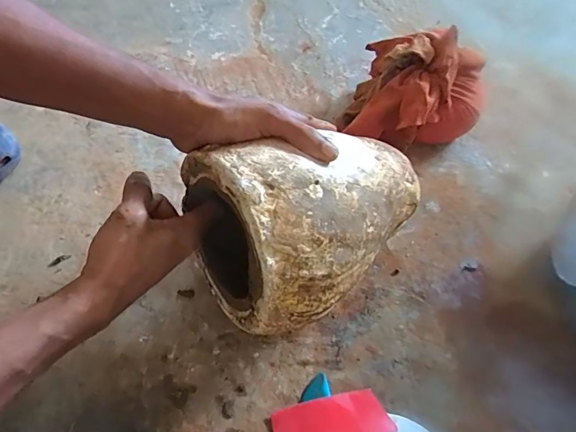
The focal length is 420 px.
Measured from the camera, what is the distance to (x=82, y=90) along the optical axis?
12.53 inches

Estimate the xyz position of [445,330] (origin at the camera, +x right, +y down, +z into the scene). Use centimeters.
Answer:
(17.3, 12.6, 46.5)

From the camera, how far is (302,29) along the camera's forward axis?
2.523ft

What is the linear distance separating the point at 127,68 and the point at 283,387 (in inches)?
12.53

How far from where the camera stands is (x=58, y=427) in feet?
1.245

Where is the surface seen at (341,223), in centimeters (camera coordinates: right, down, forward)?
(4.4, 0.6, 34.6)

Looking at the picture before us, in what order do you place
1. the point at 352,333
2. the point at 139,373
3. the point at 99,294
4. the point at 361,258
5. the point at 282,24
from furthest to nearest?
the point at 282,24, the point at 352,333, the point at 139,373, the point at 361,258, the point at 99,294

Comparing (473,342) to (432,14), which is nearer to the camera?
(473,342)

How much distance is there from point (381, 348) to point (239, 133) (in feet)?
0.881

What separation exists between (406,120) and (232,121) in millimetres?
285

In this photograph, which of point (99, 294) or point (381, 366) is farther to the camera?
point (381, 366)

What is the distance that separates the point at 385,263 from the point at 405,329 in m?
0.080

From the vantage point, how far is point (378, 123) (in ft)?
1.883

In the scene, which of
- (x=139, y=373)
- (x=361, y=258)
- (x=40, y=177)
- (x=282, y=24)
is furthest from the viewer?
(x=282, y=24)

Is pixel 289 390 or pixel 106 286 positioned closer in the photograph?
pixel 106 286

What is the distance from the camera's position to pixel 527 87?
0.736m

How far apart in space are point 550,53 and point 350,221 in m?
0.692

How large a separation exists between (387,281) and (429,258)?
0.063 meters

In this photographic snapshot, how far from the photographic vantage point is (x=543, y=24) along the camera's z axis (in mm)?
832

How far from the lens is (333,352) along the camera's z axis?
0.439m

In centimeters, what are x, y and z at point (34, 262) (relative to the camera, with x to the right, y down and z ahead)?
(-28.0, 5.1, 46.5)

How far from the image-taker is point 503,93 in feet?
2.329

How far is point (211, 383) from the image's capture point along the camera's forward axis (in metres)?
0.412
